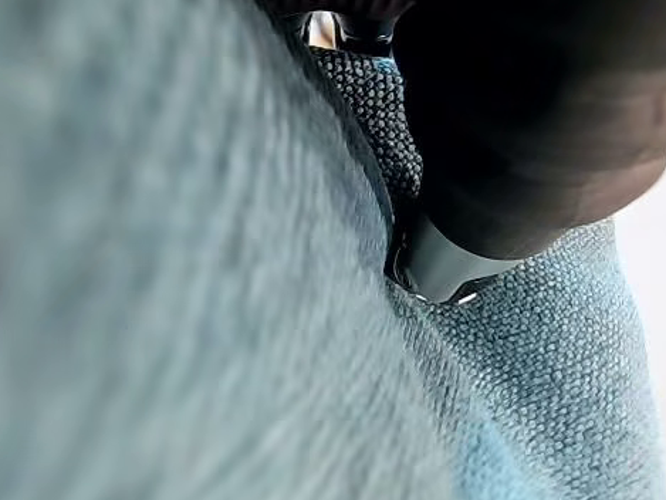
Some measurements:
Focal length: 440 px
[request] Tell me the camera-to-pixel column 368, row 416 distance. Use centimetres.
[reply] 8.1
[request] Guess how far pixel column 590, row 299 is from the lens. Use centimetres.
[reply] 11.0
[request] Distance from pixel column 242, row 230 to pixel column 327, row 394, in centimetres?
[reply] 3.0
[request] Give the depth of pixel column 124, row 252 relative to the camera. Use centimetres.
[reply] 4.6
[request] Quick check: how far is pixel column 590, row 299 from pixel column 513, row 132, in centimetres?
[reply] 6.8
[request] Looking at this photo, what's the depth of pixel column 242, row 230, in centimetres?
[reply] 5.7
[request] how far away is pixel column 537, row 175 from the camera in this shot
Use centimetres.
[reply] 6.4
